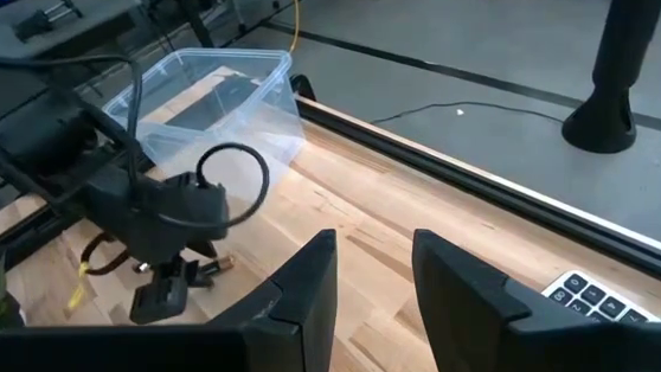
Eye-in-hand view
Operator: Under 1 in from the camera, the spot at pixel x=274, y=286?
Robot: No.
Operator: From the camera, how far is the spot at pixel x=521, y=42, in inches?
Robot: 86 in.
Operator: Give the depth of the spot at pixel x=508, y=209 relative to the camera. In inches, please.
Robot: 18 in.
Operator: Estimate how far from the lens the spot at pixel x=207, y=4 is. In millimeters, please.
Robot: 3434 mm.
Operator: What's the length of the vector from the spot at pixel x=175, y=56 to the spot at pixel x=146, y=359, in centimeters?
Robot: 69 cm.
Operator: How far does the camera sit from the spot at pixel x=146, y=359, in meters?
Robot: 0.04 m.
